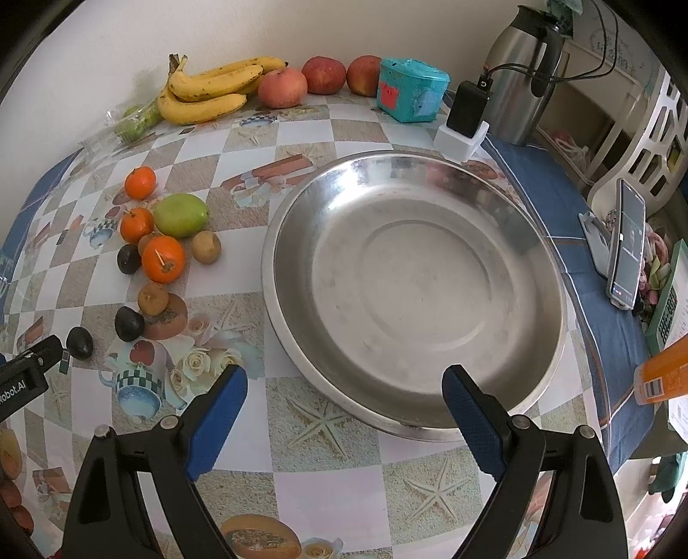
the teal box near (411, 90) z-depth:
10.1 in
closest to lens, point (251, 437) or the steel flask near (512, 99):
point (251, 437)
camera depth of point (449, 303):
7.5 in
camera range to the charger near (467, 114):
9.0 in
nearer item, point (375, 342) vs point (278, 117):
point (375, 342)
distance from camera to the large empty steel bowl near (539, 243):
7.3 in
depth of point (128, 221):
6.9 in
